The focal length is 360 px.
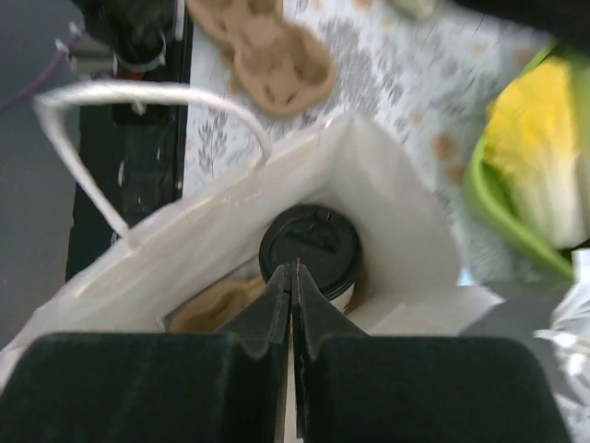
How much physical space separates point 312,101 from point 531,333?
1.042ft

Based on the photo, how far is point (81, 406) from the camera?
0.099 feet

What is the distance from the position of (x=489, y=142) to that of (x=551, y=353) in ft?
0.712

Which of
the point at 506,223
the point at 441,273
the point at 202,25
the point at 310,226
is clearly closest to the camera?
the point at 441,273

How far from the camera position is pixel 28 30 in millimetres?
482

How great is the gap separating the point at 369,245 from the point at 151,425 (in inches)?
10.76

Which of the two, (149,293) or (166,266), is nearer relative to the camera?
(166,266)

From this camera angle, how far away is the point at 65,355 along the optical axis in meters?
0.033

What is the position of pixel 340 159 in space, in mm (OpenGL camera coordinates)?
(30, 43, -238)

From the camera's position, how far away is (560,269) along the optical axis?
14.62 inches

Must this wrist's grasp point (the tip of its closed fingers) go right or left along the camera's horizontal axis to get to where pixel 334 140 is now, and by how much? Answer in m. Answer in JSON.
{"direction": "right", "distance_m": 0.025}

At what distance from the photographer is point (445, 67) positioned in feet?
1.614

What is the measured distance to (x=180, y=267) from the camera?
27.0 cm

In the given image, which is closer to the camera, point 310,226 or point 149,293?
point 149,293

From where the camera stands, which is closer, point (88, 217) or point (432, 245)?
point (432, 245)

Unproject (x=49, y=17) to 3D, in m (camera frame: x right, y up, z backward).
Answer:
(-0.334, 0.281, -0.486)

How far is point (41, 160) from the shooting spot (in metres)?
0.451

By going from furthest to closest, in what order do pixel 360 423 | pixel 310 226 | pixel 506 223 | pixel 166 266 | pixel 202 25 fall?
pixel 202 25 → pixel 506 223 → pixel 310 226 → pixel 166 266 → pixel 360 423

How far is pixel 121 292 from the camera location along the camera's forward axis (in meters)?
0.224

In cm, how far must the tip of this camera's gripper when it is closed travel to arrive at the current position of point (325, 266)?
15.2

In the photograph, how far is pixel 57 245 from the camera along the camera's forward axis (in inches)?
17.05

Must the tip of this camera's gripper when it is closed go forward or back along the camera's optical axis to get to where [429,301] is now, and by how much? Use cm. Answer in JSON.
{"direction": "forward", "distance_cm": 5.8}

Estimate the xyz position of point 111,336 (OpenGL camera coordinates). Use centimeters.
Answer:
(-1.8, -1.1, -3.4)

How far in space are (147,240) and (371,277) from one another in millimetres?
187

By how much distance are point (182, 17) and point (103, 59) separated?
0.391ft

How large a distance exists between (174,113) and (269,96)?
0.130 m

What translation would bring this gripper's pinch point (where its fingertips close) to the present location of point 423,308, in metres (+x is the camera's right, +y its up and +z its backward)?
(0.075, -0.028, -0.057)
